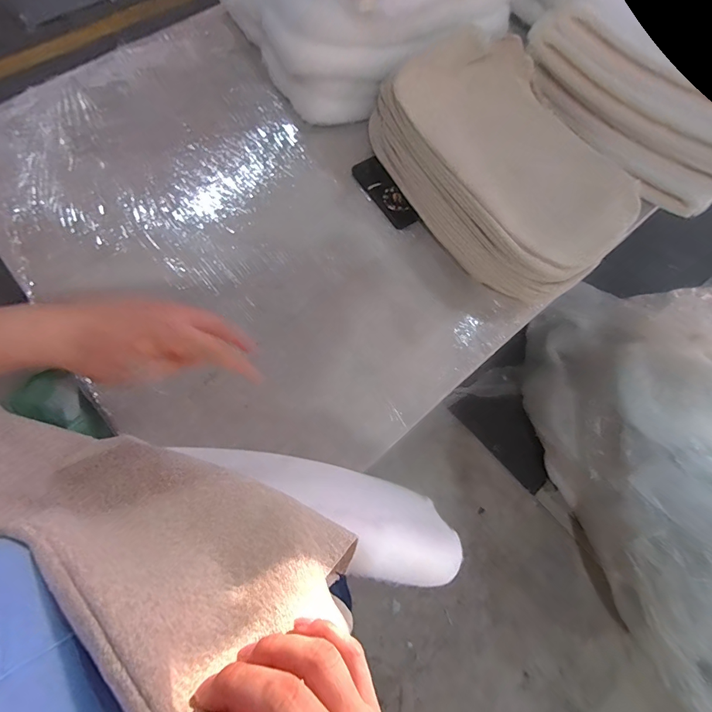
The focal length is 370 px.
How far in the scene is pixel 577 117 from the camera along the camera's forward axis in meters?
0.699

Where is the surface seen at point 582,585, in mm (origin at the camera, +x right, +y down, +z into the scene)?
(719, 729, 1186)

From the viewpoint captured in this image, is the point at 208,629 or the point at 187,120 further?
the point at 187,120

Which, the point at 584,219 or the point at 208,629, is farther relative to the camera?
the point at 584,219

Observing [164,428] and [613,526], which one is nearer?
[164,428]

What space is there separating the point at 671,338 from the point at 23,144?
56.97 inches

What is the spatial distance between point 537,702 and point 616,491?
2.377 ft

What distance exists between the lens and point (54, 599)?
0.203m

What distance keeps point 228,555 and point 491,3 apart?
3.130ft

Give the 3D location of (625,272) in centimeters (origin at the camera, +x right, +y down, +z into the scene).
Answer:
(122.9, -38.1, 170.9)

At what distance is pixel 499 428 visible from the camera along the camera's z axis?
1354 mm

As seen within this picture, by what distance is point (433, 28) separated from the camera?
0.667m

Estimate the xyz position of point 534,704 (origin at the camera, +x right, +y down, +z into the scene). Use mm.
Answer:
(533, 1037, 1114)

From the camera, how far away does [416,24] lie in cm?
64.4

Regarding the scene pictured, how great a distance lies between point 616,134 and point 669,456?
70.5 centimetres

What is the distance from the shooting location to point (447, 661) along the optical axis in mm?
1131

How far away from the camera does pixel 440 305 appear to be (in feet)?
2.210

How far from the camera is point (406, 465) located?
1.340 metres

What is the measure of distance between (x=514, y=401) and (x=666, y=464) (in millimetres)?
504

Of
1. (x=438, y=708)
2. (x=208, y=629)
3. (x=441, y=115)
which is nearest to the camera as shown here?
(x=208, y=629)

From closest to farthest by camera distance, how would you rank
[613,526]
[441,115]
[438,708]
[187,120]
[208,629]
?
1. [208,629]
2. [441,115]
3. [187,120]
4. [613,526]
5. [438,708]

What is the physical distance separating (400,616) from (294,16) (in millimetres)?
1516

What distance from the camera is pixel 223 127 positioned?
800mm
